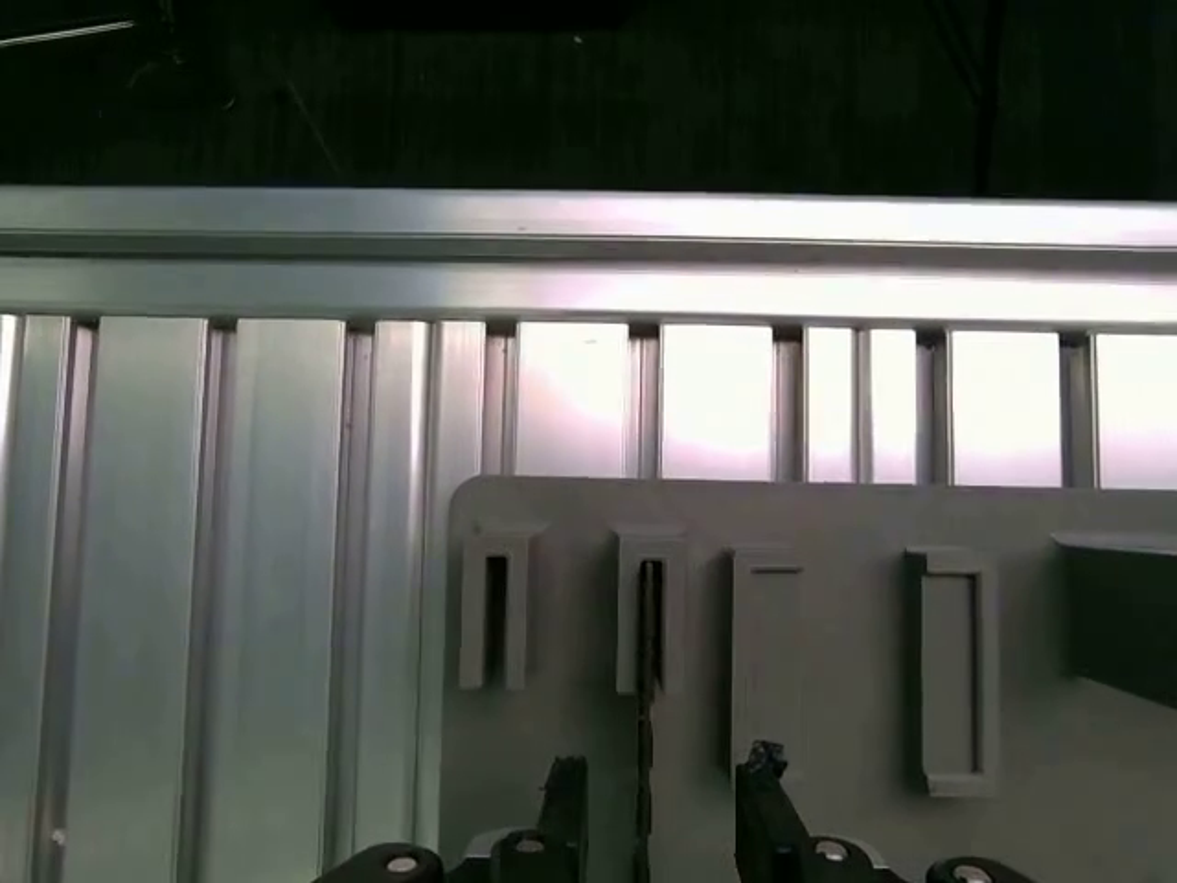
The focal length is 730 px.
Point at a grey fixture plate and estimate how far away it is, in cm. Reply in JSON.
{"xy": [876, 630], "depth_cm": 18.8}
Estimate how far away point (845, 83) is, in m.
1.02
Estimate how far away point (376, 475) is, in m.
0.20
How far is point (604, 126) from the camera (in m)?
1.01
